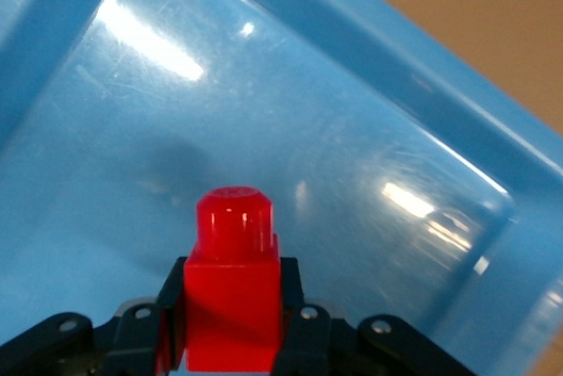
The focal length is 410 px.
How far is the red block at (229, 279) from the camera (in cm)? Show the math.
True span: about 3.0 cm
Edges: (184, 279), (279, 279)
Span in the image = 279 - 184 = 95 px
Distance from the camera = focal length * true span / span in the image = 410 * 3.0 / 95 = 12.9 cm
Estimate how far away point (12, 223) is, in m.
0.181
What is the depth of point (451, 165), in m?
0.197
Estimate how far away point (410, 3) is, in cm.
18.8
